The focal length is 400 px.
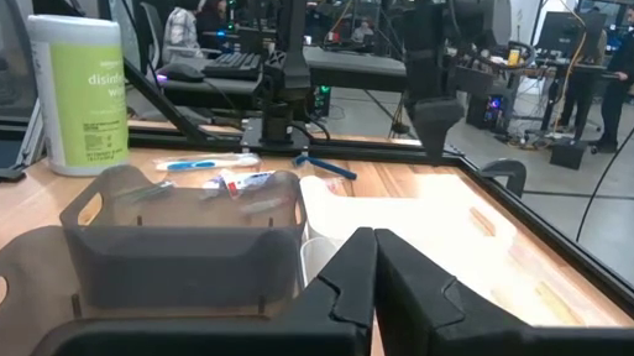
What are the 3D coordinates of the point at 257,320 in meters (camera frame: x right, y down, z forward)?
(-0.052, 0.126, 0.357)

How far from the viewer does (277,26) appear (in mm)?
688

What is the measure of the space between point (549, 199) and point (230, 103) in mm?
2739

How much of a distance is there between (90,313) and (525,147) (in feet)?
14.49

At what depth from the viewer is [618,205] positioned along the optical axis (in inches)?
113.88

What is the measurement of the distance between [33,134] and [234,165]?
30.9 centimetres

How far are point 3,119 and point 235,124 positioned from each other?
411mm

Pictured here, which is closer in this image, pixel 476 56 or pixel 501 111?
pixel 476 56

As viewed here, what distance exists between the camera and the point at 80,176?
58.9 cm

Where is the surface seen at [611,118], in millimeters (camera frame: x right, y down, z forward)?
(2981, -606, 3776)

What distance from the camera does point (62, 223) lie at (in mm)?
329

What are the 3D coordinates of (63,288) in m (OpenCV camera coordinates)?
(-0.203, 0.089, 0.334)

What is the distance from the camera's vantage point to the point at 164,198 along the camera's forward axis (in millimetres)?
458

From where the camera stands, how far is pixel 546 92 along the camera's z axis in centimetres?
401.5

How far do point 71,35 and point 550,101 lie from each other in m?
4.30

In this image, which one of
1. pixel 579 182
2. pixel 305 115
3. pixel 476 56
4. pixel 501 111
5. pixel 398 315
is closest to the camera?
pixel 398 315

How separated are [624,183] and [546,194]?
1074 millimetres

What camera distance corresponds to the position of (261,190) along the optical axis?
0.47m

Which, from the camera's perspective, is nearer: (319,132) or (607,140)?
(319,132)

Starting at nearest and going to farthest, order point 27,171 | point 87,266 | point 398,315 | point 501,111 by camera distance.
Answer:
1. point 398,315
2. point 87,266
3. point 27,171
4. point 501,111

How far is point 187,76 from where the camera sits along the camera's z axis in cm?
103.3

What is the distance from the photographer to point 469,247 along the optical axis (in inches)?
14.23
